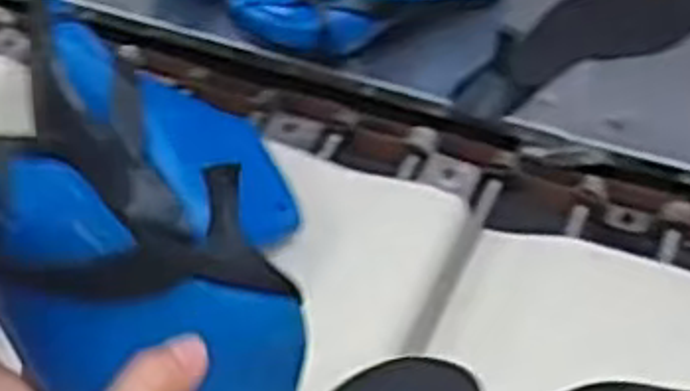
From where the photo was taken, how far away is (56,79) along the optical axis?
80.7 centimetres

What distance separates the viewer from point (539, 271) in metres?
0.80

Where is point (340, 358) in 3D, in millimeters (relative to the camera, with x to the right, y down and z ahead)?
(-3, 104, 735)

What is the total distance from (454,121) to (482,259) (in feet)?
0.50

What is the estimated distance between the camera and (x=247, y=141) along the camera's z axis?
825 millimetres

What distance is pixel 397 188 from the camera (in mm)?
856

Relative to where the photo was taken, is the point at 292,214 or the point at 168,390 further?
the point at 292,214

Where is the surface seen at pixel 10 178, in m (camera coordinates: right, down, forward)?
(-0.112, -0.006, 0.381)

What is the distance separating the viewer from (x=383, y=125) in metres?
0.92

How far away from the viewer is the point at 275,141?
889mm

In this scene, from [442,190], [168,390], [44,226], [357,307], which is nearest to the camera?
[44,226]

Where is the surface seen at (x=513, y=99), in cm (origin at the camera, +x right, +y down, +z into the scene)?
(13.0, -7.4, 89.5)

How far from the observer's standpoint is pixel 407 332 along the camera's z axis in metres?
0.76

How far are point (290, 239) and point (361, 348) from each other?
4.12 inches

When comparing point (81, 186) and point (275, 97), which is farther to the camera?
point (275, 97)

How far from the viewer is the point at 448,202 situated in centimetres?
85.0

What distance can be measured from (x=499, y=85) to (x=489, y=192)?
0.269ft

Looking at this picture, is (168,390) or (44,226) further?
(168,390)

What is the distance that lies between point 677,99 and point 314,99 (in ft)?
1.04

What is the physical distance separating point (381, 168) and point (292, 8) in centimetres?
14.0

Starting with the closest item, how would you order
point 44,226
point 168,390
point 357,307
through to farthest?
point 44,226 < point 168,390 < point 357,307

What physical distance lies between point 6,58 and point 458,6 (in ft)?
1.28

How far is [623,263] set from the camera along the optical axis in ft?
2.60
